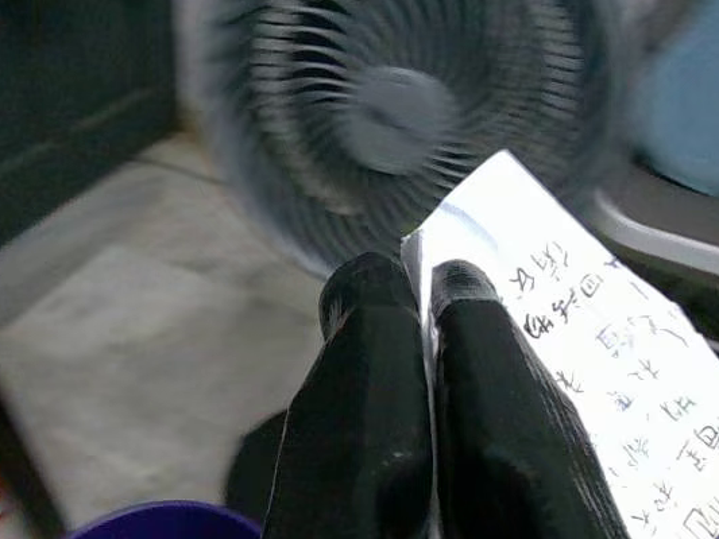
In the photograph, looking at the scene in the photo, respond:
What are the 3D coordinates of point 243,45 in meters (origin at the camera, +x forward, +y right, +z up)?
(0.328, -0.070, 0.134)

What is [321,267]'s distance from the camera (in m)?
0.393

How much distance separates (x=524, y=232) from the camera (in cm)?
11.1

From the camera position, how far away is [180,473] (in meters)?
0.838

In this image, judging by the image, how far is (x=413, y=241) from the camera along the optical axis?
0.100 meters

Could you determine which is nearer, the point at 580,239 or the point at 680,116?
the point at 580,239

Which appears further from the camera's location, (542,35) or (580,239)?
(542,35)

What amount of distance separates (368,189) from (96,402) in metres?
0.734

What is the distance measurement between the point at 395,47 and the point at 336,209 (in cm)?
11.2

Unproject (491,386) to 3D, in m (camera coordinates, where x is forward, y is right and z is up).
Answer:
(0.063, 0.015, -0.013)

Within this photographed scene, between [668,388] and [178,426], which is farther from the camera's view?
[178,426]

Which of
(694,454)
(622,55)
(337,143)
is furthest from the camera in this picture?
(337,143)

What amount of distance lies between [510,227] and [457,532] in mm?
64

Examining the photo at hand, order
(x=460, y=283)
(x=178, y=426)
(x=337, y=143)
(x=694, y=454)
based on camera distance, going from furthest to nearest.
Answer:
(x=178, y=426), (x=337, y=143), (x=694, y=454), (x=460, y=283)

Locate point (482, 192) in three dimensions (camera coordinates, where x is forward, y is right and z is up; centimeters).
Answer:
(11.0, 2.5, 1.6)

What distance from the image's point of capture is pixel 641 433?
0.352ft

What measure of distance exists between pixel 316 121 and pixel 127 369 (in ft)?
2.453

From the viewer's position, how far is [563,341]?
0.109 m

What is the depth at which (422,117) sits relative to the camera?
0.316m

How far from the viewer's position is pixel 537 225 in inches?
4.38

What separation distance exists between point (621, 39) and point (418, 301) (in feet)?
0.868

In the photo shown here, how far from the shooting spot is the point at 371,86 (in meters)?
0.315

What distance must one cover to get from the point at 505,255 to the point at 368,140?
0.771 ft
